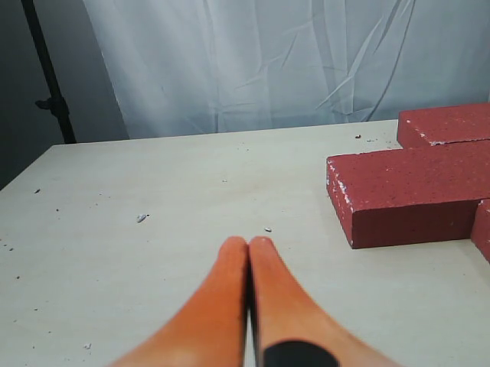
1. left or right of the jaws: the red brick @ (480, 233)
Format: JSON
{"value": "right"}
2. Give the depth of the red brick @ (480, 233) relative to the camera. Use mm. Format: JSON
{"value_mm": 372}
